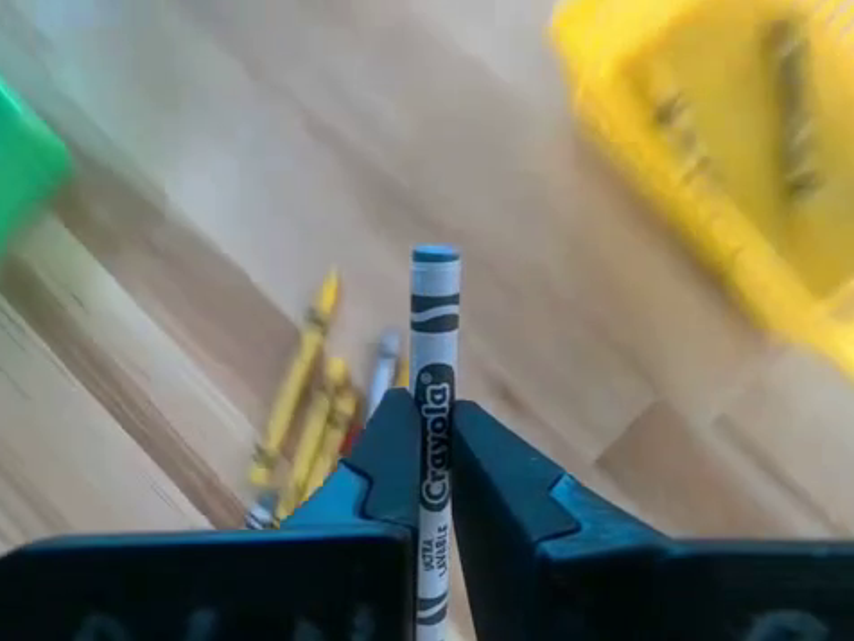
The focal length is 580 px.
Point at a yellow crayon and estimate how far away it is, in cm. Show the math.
Pixel: (318, 320)
Edges: (256, 486), (336, 273)
Span in pixels = √((336 - 256)² + (486 - 273)²) = 228 px
Physical span ≈ 9.6 cm
Depth = focal length × physical span / span in pixels = 580 × 9.6 / 228 = 24.4 cm
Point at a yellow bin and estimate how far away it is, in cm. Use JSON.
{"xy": [765, 105], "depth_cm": 22.5}
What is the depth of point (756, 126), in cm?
22.5
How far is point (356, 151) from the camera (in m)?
0.249
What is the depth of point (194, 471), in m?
0.253
